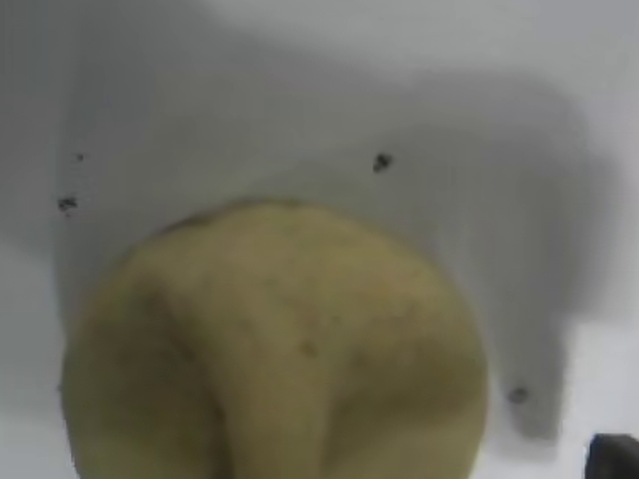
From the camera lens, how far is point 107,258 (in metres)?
0.13

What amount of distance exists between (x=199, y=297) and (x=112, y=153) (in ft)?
0.12

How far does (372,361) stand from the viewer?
0.11 m

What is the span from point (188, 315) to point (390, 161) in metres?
0.04

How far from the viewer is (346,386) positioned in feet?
0.34

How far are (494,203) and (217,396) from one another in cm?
5.7

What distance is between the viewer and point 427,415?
0.12 meters

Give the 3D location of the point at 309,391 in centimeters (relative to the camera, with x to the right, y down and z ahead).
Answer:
(-0.1, 1.8, 10.0)

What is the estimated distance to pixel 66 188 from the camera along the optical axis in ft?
0.42

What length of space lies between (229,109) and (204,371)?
0.04m

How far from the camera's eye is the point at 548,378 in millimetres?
140

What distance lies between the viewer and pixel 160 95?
127mm

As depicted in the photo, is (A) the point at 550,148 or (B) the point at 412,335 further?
(A) the point at 550,148

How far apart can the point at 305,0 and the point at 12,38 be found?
0.139 ft

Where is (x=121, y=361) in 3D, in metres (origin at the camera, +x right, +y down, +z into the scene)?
(-0.025, 0.015, 0.106)

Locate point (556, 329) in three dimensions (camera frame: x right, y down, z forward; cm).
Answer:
(3.7, 1.4, 13.9)

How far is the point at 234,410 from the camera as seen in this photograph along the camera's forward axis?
0.10 meters

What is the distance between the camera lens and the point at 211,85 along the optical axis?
12.7 centimetres

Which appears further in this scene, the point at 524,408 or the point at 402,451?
the point at 524,408

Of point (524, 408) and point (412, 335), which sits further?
point (524, 408)
